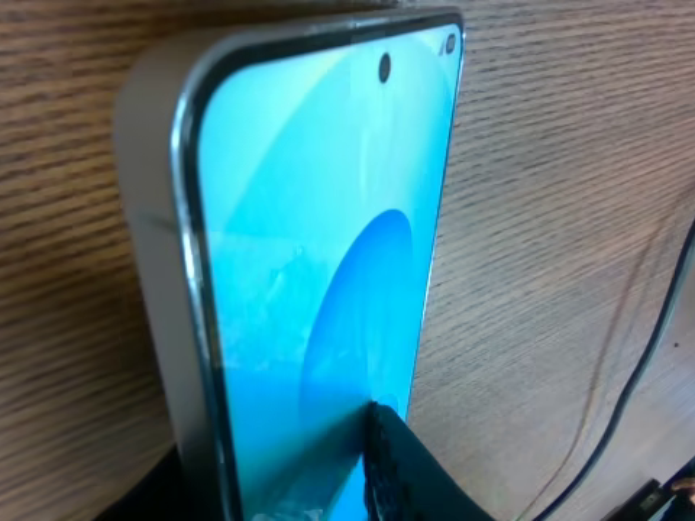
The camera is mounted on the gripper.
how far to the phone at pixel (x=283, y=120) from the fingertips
~7 centimetres

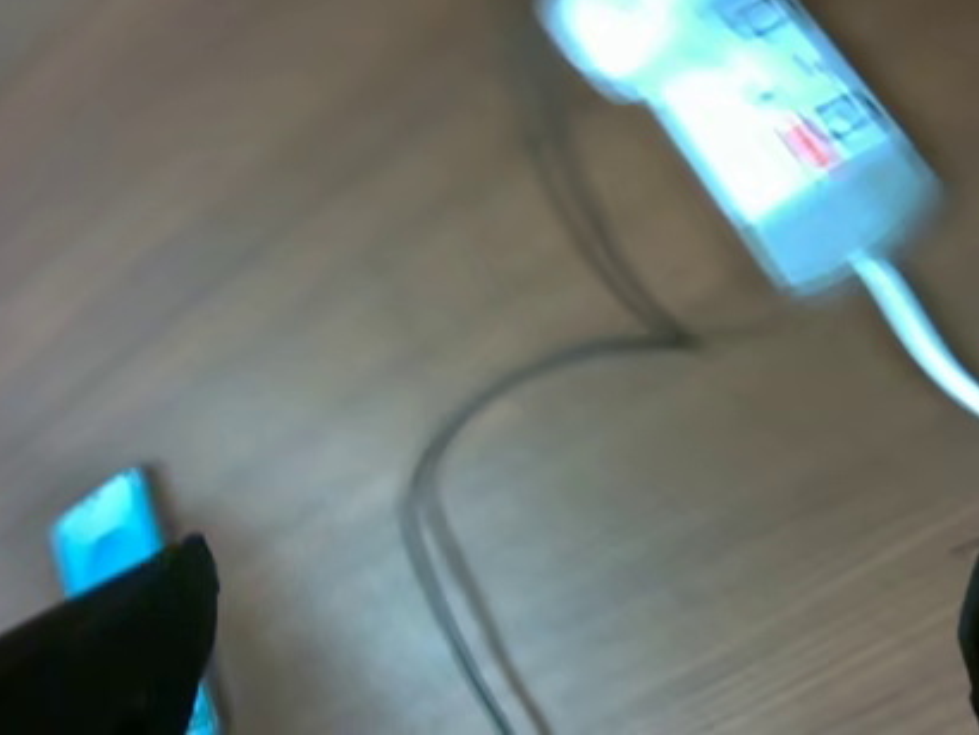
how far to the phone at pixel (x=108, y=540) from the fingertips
~41 centimetres

